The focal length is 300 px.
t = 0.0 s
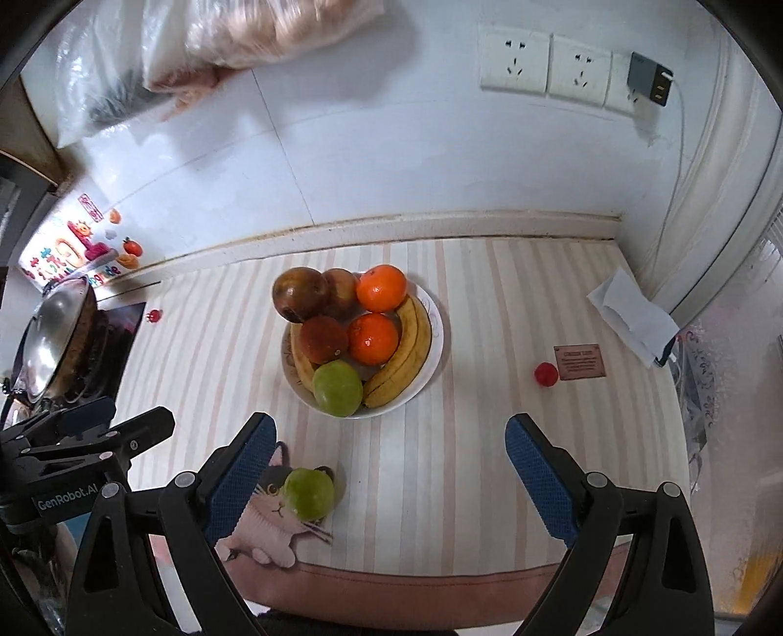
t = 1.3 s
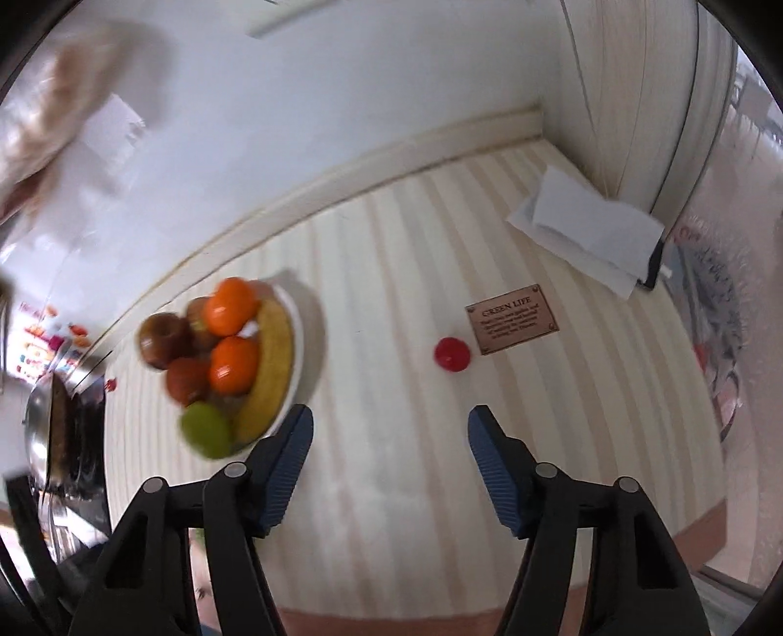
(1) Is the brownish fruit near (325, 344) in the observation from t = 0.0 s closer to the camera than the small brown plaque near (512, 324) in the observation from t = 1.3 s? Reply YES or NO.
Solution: NO
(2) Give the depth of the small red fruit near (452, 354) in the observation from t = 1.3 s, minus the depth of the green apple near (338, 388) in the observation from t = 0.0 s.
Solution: -0.06 metres
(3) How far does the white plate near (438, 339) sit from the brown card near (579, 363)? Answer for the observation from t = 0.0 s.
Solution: 0.20 metres
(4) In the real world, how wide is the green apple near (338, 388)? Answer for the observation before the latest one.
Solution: 0.05 metres
